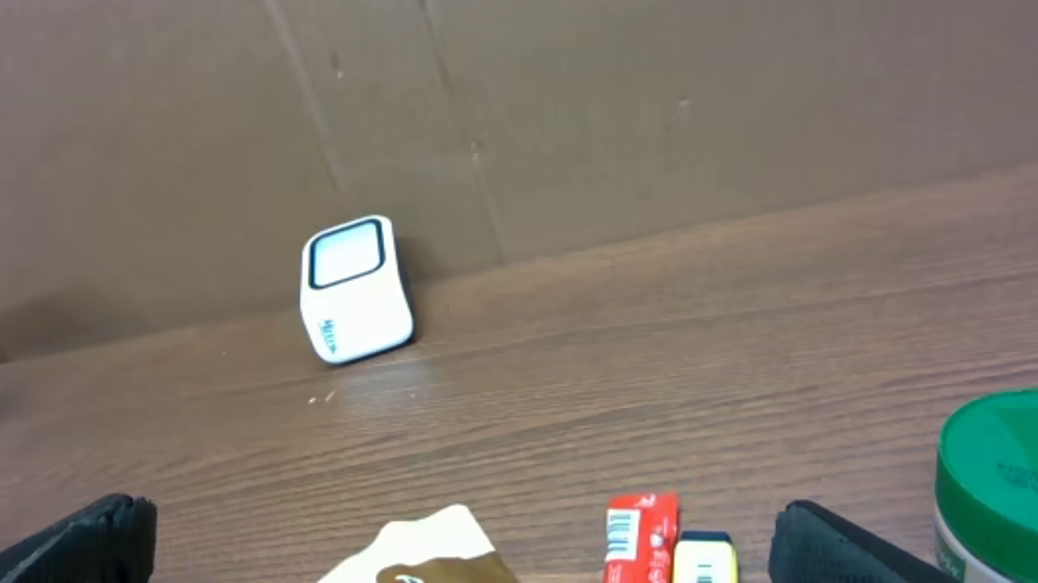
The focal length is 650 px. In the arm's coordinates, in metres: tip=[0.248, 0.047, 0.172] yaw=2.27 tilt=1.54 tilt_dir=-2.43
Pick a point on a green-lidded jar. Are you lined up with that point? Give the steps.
Green-lidded jar: at (1021, 468)
Spot straight below the gripper: below the picture
Gap right in the picture ≈ 0.134 m
Gap up in the picture ≈ 0.071 m
Picture right, in the arm's axes = (cos(yaw), sin(yaw)) = (cos(2.27), sin(2.27)) = (-0.644, 0.765)
Picture up, in the arm's axes = (-sin(yaw), cos(yaw)) = (-0.765, -0.644)
Move = gap right × picture right + gap up × picture up = 0.134 × (-0.644, 0.765) + 0.071 × (-0.765, -0.644) = (-0.141, 0.057) m
Goal = tip + move = (0.248, 0.047) + (-0.141, 0.057) = (0.107, 0.104) m
Length of the move = √((-0.141)² + 0.057²) = 0.152 m
Lined up (within 0.02 m)? 0.152 ≥ 0.02, so no
